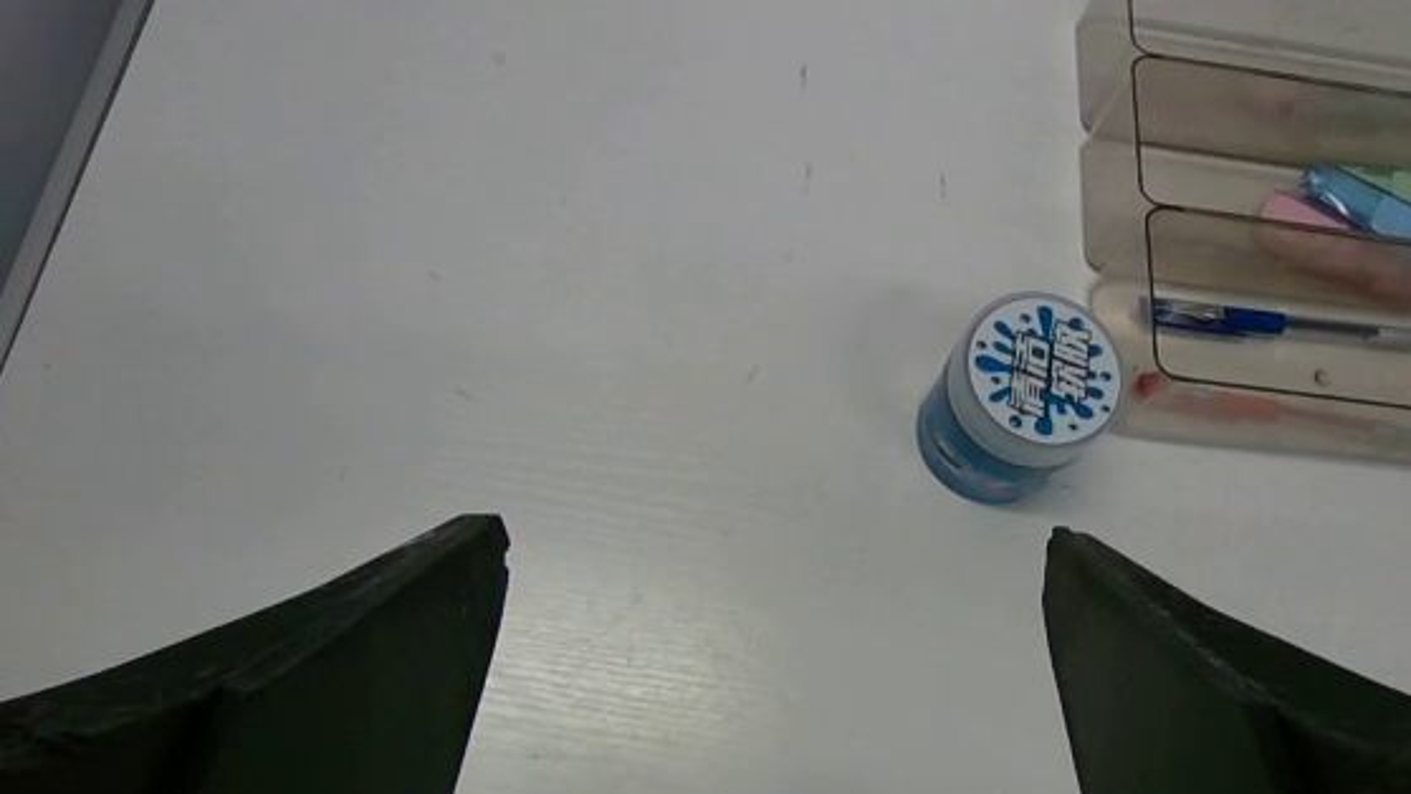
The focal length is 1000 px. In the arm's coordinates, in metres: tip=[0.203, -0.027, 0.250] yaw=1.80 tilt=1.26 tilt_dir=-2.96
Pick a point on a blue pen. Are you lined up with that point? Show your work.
Blue pen: at (1407, 342)
Going straight down, the gripper lands at: (696, 712)
Gap right in the picture ≈ 0.326 m
Gap up in the picture ≈ 0.177 m
Picture right, in the arm's axes = (cos(yaw), sin(yaw)) = (cos(1.80), sin(1.80)) = (-0.227, 0.974)
Picture up, in the arm's axes = (-sin(yaw), cos(yaw)) = (-0.974, -0.227)
Move = gap right * picture right + gap up * picture up = 0.326 * (-0.227, 0.974) + 0.177 * (-0.974, -0.227) = (-0.246, 0.277) m
Target = tip + move = (0.203, -0.027) + (-0.246, 0.277) = (-0.043, 0.250) m
Length of the move = sqrt((-0.246)^2 + 0.277^2) = 0.370 m
Lined up (within 0.02 m)? 0.370 >= 0.02, so no
